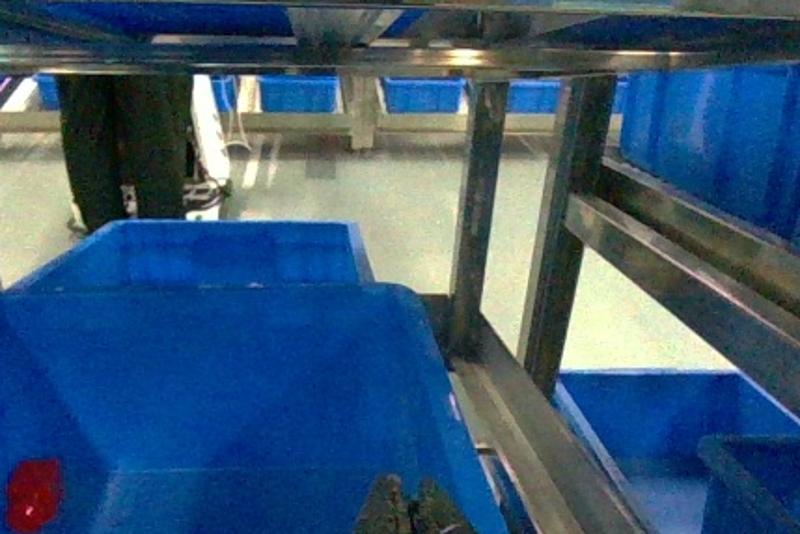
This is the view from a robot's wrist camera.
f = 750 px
Prompt: Estimate the small glossy red plastic brick at [36, 480]'s real width, not how big it looks in the image. (Unit: mm) Just the number.
Response: 37

Prompt: Quick one: depth of the small glossy red plastic brick at [36, 480]? (Unit: mm) Just the number.
Response: 561

Prompt: If you measured the small glossy red plastic brick at [36, 480] with a tape, what would you get along its longest side? (Unit: mm) Just the number.
Response: 54

